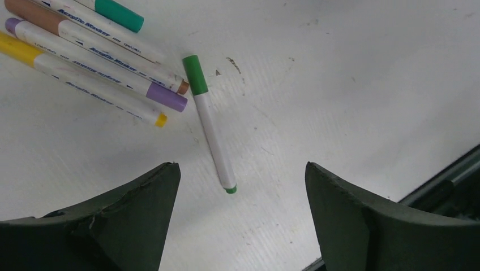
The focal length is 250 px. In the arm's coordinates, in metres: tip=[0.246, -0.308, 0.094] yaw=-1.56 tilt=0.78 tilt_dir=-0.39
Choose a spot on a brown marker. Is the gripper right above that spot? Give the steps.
Brown marker: at (47, 20)
Spot straight below the gripper: (213, 145)
Error right in the image ~ -0.110 m
Error up in the image ~ 0.093 m
Image right, in the arm's axes = (cos(yaw), sin(yaw)) = (cos(-1.56), sin(-1.56)) = (0.011, -1.000)
Image up, in the arm's axes = (-sin(yaw), cos(yaw)) = (1.000, 0.011)
Move = error right * image right + error up * image up = -0.110 * (0.011, -1.000) + 0.093 * (1.000, 0.011) = (0.092, 0.111) m
Goal = tip + move = (0.246, -0.308) + (0.092, 0.111) = (0.338, -0.197) m
Length of the move = sqrt(0.092**2 + 0.111**2) = 0.144 m
Lined up (within 0.02 m)? 0.144 >= 0.02, so no
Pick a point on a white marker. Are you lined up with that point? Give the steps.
White marker: at (35, 36)
Spot straight below the gripper: (213, 145)
Error right in the image ~ -0.117 m
Error up in the image ~ 0.082 m
Image right, in the arm's axes = (cos(yaw), sin(yaw)) = (cos(-1.56), sin(-1.56)) = (0.011, -1.000)
Image up, in the arm's axes = (-sin(yaw), cos(yaw)) = (1.000, 0.011)
Move = error right * image right + error up * image up = -0.117 * (0.011, -1.000) + 0.082 * (1.000, 0.011) = (0.081, 0.118) m
Goal = tip + move = (0.246, -0.308) + (0.081, 0.118) = (0.327, -0.190) m
Length of the move = sqrt(0.081**2 + 0.118**2) = 0.143 m
Lined up (within 0.02 m)? 0.143 >= 0.02, so no
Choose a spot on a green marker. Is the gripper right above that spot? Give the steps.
Green marker: at (194, 71)
Spot straight below the gripper: (213, 145)
Error right in the image ~ -0.014 m
Error up in the image ~ 0.062 m
Image right, in the arm's axes = (cos(yaw), sin(yaw)) = (cos(-1.56), sin(-1.56)) = (0.011, -1.000)
Image up, in the arm's axes = (-sin(yaw), cos(yaw)) = (1.000, 0.011)
Move = error right * image right + error up * image up = -0.014 * (0.011, -1.000) + 0.062 * (1.000, 0.011) = (0.062, 0.015) m
Goal = tip + move = (0.246, -0.308) + (0.062, 0.015) = (0.308, -0.293) m
Length of the move = sqrt(0.062**2 + 0.015**2) = 0.064 m
Lined up (within 0.02 m)? 0.064 >= 0.02, so no
